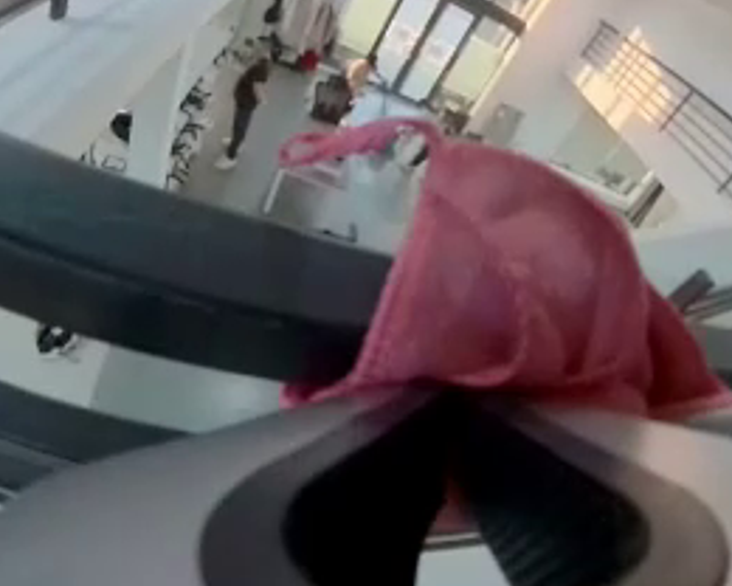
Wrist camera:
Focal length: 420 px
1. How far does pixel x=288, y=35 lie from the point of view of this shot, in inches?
232.9
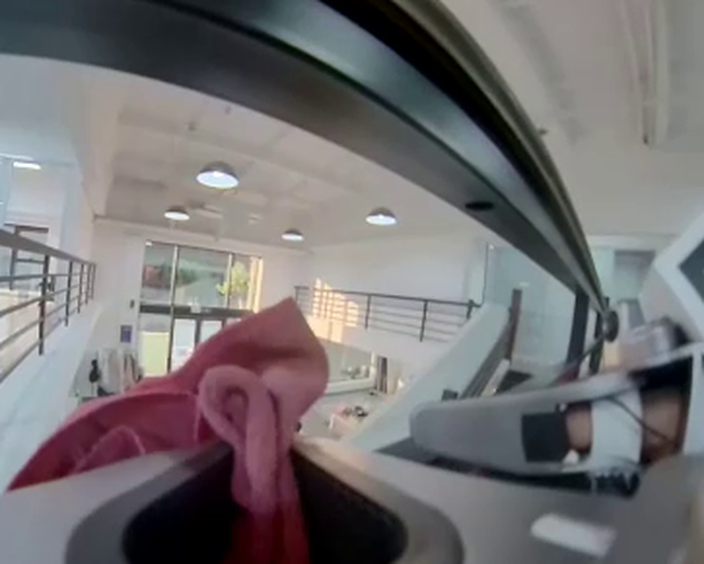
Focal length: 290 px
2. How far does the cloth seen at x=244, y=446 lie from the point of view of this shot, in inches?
3.5
